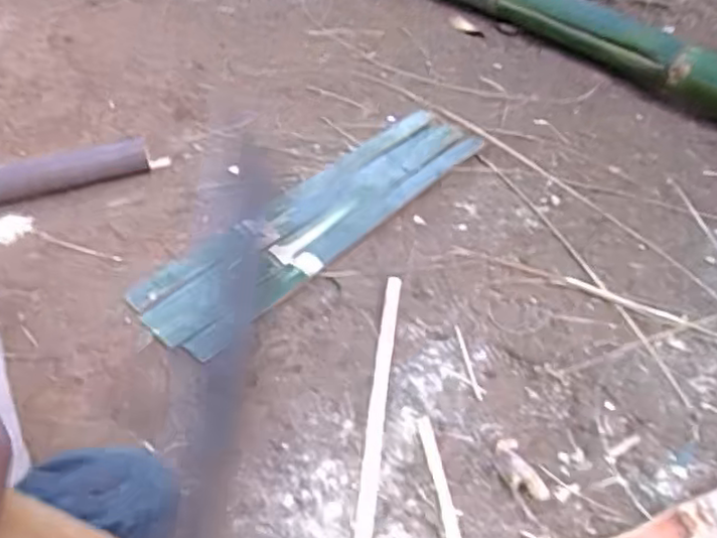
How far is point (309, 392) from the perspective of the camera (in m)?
0.636

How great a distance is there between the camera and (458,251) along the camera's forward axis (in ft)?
2.525

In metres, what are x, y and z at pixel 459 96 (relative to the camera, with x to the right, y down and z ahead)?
(0.149, -0.255, 0.991)

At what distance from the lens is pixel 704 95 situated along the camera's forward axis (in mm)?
955

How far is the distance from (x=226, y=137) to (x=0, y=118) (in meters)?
0.336

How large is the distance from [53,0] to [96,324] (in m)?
0.857

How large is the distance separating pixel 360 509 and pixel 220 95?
698 mm

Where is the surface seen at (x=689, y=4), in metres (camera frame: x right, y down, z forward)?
(0.598, -0.478, 1.216)

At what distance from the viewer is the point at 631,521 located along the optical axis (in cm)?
53.5

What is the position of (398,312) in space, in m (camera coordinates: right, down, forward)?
(0.041, 0.045, 0.690)

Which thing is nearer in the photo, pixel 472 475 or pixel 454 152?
pixel 472 475

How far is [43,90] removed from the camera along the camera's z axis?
1018 millimetres

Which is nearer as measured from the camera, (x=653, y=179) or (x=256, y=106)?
(x=653, y=179)

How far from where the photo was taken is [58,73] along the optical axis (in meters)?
1.057

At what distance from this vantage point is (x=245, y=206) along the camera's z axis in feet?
2.740

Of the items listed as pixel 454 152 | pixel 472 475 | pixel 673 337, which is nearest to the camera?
pixel 472 475

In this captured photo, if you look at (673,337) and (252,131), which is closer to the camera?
(673,337)

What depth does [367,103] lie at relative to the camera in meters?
0.986

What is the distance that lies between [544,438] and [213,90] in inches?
28.57

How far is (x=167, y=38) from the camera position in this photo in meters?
1.151

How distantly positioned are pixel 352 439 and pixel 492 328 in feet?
0.630

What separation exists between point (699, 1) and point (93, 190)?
3.650 ft

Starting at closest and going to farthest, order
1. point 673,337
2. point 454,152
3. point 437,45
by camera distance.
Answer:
1. point 673,337
2. point 454,152
3. point 437,45
